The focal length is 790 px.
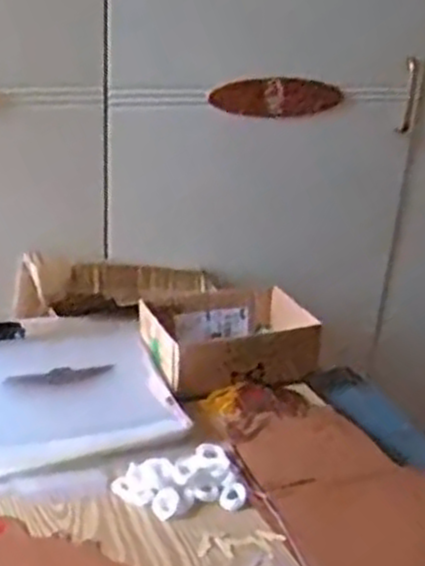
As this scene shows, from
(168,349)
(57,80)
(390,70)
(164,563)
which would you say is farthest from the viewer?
(390,70)

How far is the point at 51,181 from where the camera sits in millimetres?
1064

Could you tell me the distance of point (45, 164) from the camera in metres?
1.051

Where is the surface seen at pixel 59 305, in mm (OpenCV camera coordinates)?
(-205, 31, 1067)

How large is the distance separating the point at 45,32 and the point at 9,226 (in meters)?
0.250

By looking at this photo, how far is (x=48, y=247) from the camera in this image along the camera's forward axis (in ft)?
3.570

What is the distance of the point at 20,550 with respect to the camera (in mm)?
665

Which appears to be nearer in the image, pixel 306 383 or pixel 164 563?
pixel 164 563

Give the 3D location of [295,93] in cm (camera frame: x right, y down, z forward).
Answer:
(12.0, -27.1, 115.9)

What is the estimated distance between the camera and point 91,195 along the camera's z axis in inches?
42.42

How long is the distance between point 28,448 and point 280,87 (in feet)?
2.081

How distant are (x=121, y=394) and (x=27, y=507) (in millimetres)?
195

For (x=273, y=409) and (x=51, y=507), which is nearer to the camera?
(x=51, y=507)

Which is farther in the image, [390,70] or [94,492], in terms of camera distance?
[390,70]

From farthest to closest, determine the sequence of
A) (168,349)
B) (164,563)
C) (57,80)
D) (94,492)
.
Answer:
(57,80) > (168,349) > (94,492) > (164,563)

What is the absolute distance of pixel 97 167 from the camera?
1.062 metres

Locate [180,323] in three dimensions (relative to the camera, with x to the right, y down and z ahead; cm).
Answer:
(-3.9, 5.0, 96.6)

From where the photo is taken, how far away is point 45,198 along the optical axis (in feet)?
3.507

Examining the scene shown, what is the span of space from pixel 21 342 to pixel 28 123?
0.917 ft

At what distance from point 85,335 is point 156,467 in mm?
278

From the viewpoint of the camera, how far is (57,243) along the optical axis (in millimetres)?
1090

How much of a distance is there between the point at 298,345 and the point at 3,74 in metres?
0.488

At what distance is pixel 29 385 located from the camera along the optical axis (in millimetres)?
878
